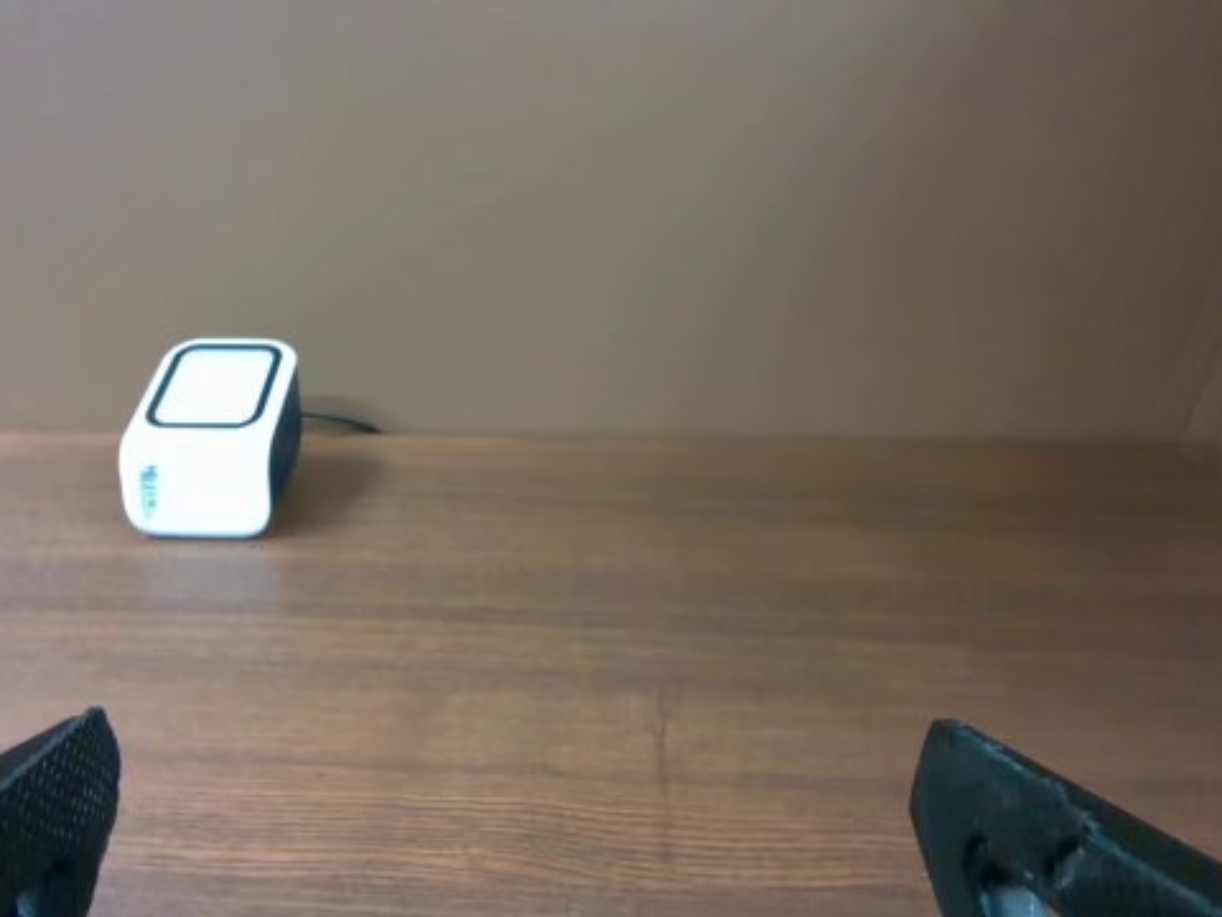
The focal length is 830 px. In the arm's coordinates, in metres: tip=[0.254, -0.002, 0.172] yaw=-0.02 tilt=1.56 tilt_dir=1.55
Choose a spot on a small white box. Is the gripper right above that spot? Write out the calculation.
Small white box: pixel (215, 429)
Going straight down, the gripper lands: below the picture
Offset right in the picture ≈ -0.180 m
Offset up in the picture ≈ 0.376 m
Picture right, in the arm's axes = (cos(yaw), sin(yaw)) = (cos(-0.02), sin(-0.02)) = (1.000, -0.020)
Picture up, in the arm's axes = (-sin(yaw), cos(yaw)) = (0.020, 1.000)
Move = offset right × picture right + offset up × picture up = -0.180 × (1.000, -0.020) + 0.376 × (0.020, 1.000) = (-0.172, 0.380) m
Goal = tip + move = (0.254, -0.002) + (-0.172, 0.380) = (0.082, 0.378) m
Distance to move = √((-0.172)² + 0.380²) = 0.417 m
Lined up (within 0.02 m)? 0.417 ≥ 0.02, so no
